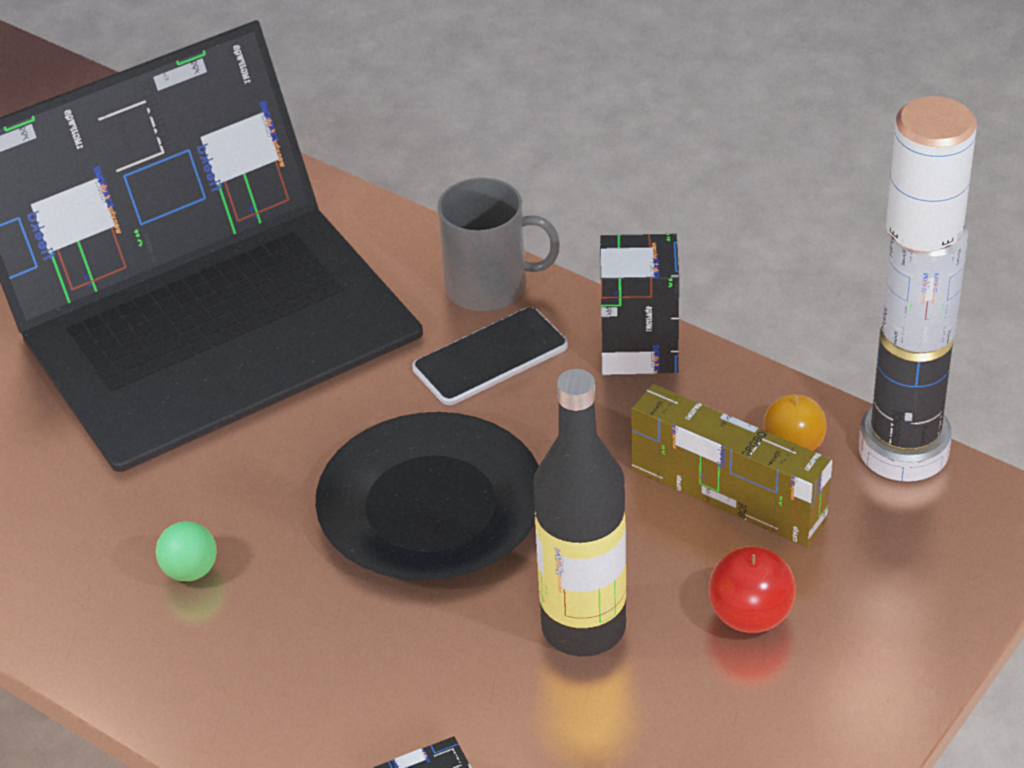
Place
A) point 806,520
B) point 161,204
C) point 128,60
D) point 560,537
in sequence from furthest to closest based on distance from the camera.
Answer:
point 128,60
point 161,204
point 806,520
point 560,537

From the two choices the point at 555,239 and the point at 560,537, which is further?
the point at 555,239

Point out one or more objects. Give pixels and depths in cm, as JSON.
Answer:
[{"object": "can", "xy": [909, 394], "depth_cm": 205.5}, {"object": "plate", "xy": [428, 496], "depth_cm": 213.5}]

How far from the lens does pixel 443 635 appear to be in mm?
2019

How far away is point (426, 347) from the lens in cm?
228.7

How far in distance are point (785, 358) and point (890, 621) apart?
1.442 meters

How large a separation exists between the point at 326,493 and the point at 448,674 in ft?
0.782

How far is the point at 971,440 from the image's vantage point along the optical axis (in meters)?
3.288

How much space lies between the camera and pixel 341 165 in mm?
3805

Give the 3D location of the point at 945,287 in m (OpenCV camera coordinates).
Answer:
(0.377, -0.084, 1.969)

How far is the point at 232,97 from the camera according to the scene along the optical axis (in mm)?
2360

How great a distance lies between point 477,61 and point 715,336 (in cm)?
181.4

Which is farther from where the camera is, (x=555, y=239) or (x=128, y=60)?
(x=128, y=60)

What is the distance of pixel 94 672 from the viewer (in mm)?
2006

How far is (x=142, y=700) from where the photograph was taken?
6.500 feet

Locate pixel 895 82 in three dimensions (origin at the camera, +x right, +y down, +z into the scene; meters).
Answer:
(0.660, -0.519, 3.903)

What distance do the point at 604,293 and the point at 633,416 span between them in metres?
0.139

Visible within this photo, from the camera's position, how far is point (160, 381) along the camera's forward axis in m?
2.251
